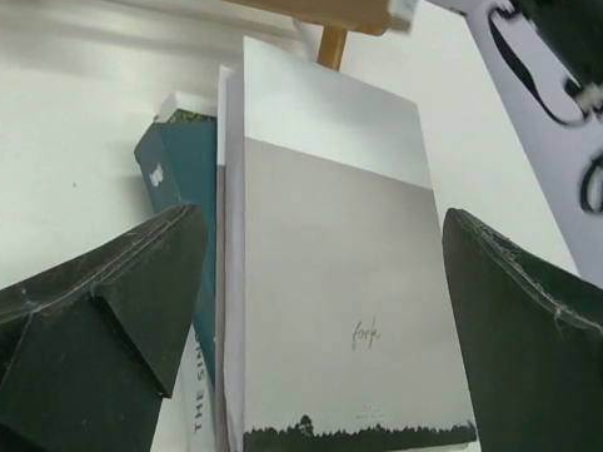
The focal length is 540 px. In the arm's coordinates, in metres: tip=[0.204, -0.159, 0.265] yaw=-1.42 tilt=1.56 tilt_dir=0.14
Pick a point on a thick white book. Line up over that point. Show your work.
Thick white book: pixel (344, 367)
Spot straight below the gripper: (64, 406)
Offset right in the picture: about 0.121 m
Offset up in the picture: about 0.020 m
Picture right, in the arm's axes = (cos(yaw), sin(yaw)) = (cos(-1.42), sin(-1.42)) = (0.150, -0.989)
Picture up, in the arm's axes = (-sin(yaw), cos(yaw)) = (0.989, 0.150)
Move = offset right * picture right + offset up * picture up = 0.121 * (0.150, -0.989) + 0.020 * (0.989, 0.150) = (0.038, -0.117) m
New position = tip + move = (0.204, -0.159) + (0.038, -0.117) = (0.242, -0.276) m
Length of the move = sqrt(0.038^2 + (-0.117)^2) = 0.123 m
Lined up to begin with (within 0.02 m)? 0.123 >= 0.02, so no
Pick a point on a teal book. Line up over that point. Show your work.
Teal book: pixel (174, 152)
Spot straight below the gripper: (64, 406)
Offset right in the picture: about 0.006 m
Offset up in the picture: about 0.146 m
Picture right, in the arm's axes = (cos(yaw), sin(yaw)) = (cos(-1.42), sin(-1.42)) = (0.150, -0.989)
Picture up, in the arm's axes = (-sin(yaw), cos(yaw)) = (0.989, 0.150)
Move = offset right * picture right + offset up * picture up = 0.006 * (0.150, -0.989) + 0.146 * (0.989, 0.150) = (0.145, 0.016) m
New position = tip + move = (0.204, -0.159) + (0.145, 0.016) = (0.349, -0.143) m
Length of the move = sqrt(0.145^2 + 0.016^2) = 0.146 m
Lined up to begin with (within 0.02 m)? 0.146 >= 0.02, so no
